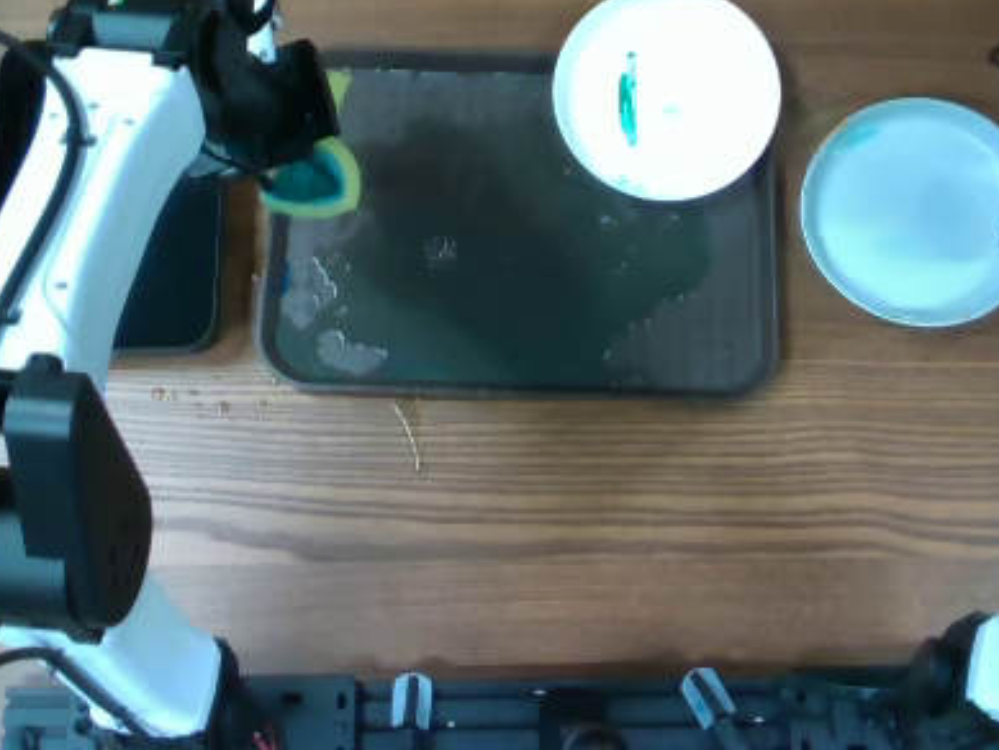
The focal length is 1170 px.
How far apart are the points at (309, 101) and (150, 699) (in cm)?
36.3
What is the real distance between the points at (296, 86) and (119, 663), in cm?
36.2
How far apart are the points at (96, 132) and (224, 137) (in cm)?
18.5
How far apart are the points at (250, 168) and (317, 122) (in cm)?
5.7
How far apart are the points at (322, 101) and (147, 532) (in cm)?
32.4
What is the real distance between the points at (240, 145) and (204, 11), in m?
0.156
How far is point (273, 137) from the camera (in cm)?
73.8
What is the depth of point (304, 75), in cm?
74.5
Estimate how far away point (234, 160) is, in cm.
74.8
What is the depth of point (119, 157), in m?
0.513
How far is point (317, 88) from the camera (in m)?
0.743
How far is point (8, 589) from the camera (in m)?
0.465
